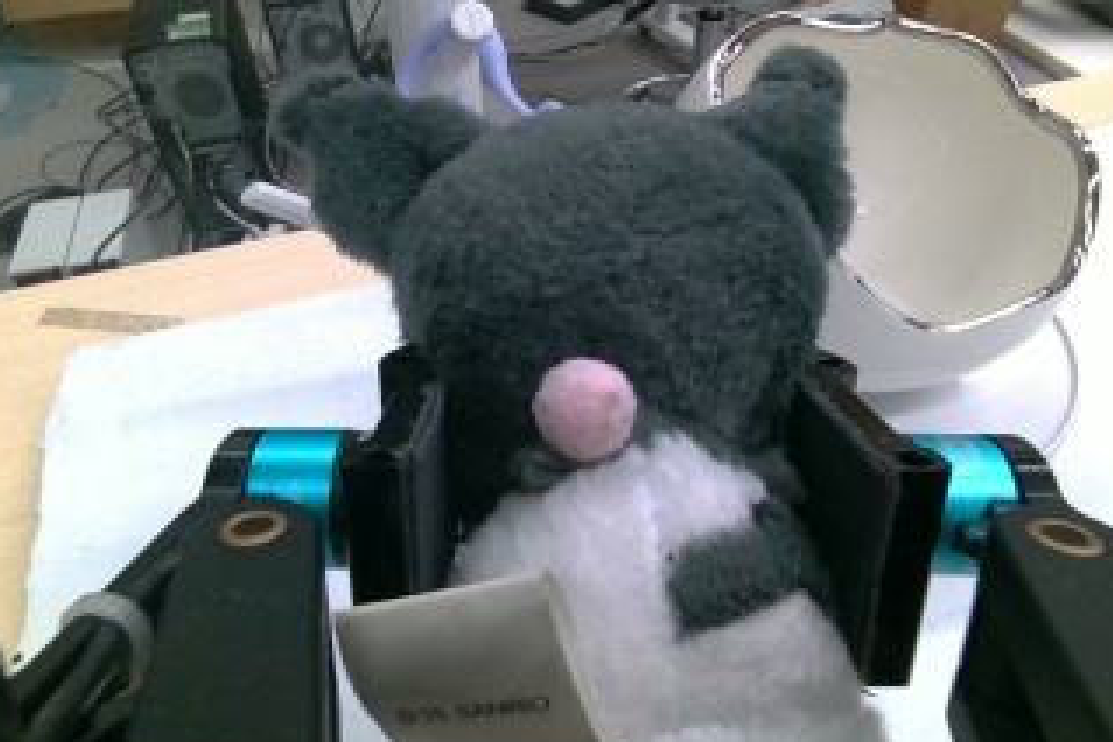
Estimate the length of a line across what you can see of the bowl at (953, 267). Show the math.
Physical span ≈ 11.5 cm
Edge pixels: (824, 23), (1015, 345)
Span in the image = √((1015 - 824)² + (345 - 23)²) = 374 px
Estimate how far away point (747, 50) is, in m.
0.237
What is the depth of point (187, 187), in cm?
137.7
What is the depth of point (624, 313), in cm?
8.1
